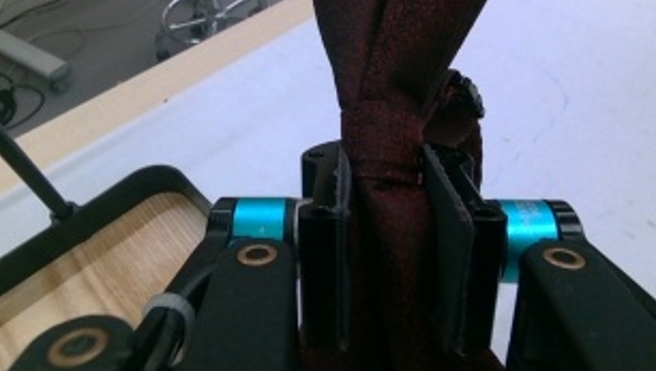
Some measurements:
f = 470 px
Input: Distance of pixel <142, 170> from camera < 500 millimetres? Reply YES or NO.
Output: YES.
Input: Report the depth value at pixel <185, 157>. A rough figure will do. Spell it out.
Output: Two hundred ninety millimetres.
Input: Give the depth of pixel <344, 239> relative to the camera. A rough figure will do. Spell it out.
Output: Seventy-six millimetres.
Input: Looking at this photo, what's the depth of pixel <43, 121>? A rough figure will do. Spell it out.
Output: One thousand three hundred nine millimetres.
Input: How do pixel <28, 119> and pixel <545, 314> compare, which is closer to the camera?
Output: Pixel <545, 314>.
Input: How far into the scene is pixel <344, 258>, counting from the camera? A rough figure will do. Spell it out.
Output: Seventy-seven millimetres.
